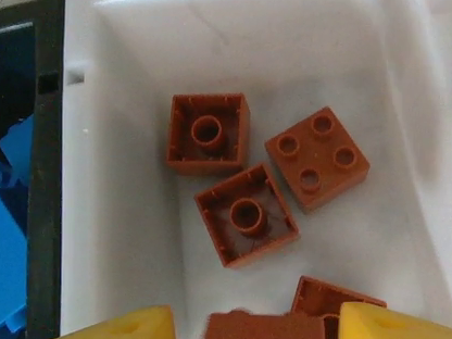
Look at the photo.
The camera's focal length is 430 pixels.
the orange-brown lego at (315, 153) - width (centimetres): 3.2
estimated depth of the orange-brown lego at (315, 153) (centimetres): 17.1
